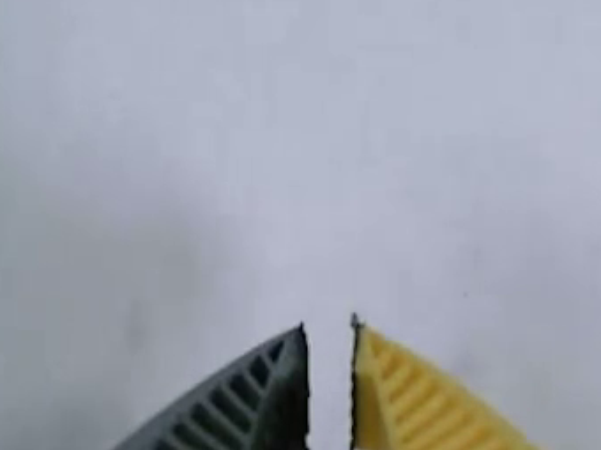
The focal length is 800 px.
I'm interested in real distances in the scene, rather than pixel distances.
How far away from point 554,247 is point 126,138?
0.098 m

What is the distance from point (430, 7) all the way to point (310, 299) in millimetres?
77

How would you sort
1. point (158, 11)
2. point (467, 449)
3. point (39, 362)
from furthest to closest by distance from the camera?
point (158, 11), point (39, 362), point (467, 449)

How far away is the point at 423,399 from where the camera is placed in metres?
0.110

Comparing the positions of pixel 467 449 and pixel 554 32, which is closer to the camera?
pixel 467 449

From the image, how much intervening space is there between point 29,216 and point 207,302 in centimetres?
4.0

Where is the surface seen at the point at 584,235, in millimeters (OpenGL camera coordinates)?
(65, -2, -180)

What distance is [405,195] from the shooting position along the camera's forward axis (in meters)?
0.177

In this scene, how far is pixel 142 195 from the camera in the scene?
0.170m

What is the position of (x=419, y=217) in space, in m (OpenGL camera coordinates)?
(0.027, 0.002, -0.176)

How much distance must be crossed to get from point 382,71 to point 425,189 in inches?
1.18

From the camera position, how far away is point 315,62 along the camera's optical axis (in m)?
0.183

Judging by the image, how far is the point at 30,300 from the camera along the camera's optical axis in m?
0.162

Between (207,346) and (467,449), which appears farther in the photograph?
(207,346)

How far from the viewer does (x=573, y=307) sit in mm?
175

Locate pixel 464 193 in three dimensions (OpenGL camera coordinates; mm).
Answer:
(37, 7, -179)

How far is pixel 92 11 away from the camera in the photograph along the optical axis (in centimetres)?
17.9

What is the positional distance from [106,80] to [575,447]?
12.8cm

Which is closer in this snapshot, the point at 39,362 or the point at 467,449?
the point at 467,449

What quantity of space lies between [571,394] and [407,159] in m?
0.063

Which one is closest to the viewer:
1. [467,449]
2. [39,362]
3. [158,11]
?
[467,449]

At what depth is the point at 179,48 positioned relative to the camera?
17.9 centimetres

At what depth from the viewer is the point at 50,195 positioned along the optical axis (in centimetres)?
16.8
